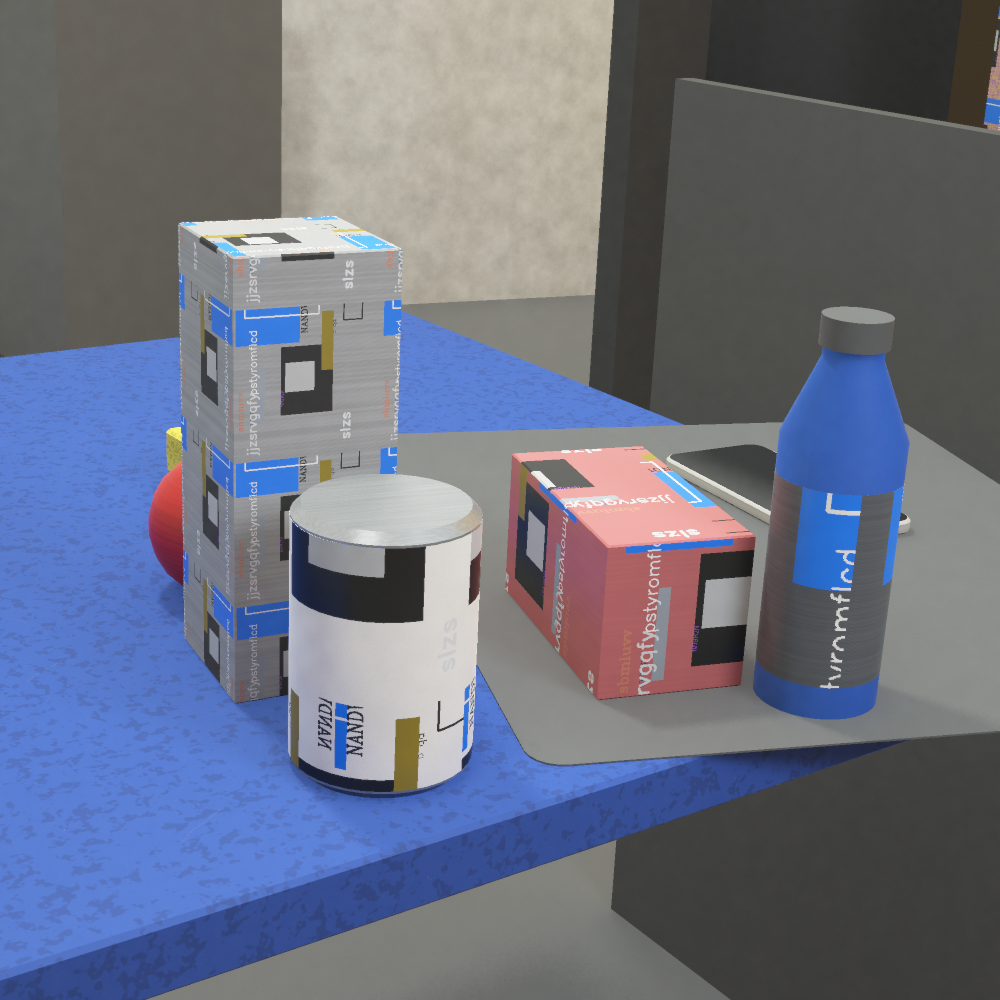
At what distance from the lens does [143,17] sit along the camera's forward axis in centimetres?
330.2

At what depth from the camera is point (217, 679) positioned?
767mm

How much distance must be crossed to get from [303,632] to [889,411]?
25.8 centimetres

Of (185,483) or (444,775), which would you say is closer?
(444,775)

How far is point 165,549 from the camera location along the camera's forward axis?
830 mm

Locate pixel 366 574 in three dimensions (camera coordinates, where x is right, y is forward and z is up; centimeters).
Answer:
(-4.9, 64.3, -2.7)

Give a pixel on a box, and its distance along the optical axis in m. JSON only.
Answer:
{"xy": [274, 415], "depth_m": 0.713}

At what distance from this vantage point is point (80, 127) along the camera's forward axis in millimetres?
3295

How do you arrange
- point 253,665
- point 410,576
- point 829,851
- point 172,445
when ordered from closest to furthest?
1. point 410,576
2. point 253,665
3. point 172,445
4. point 829,851

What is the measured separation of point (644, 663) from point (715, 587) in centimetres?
4.5

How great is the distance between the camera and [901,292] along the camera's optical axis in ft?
4.493

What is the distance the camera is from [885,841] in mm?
1479

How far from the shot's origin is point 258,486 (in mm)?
720

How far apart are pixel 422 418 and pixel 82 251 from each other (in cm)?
237.7

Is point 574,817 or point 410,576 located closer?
point 410,576

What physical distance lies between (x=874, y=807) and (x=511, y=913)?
1.559 ft

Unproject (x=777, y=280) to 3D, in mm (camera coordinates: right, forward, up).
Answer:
(234, 1479, 185)

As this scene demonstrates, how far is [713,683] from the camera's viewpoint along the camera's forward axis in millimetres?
781
